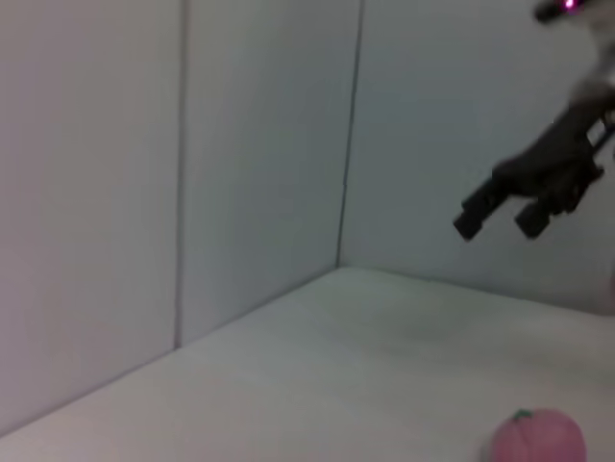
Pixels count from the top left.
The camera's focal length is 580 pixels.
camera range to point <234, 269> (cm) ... 72.1
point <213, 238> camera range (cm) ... 66.8
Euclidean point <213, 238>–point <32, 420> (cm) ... 26.5
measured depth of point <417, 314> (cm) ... 80.9
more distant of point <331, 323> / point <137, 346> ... point <331, 323>
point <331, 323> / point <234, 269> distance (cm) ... 14.3
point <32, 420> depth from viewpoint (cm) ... 48.5
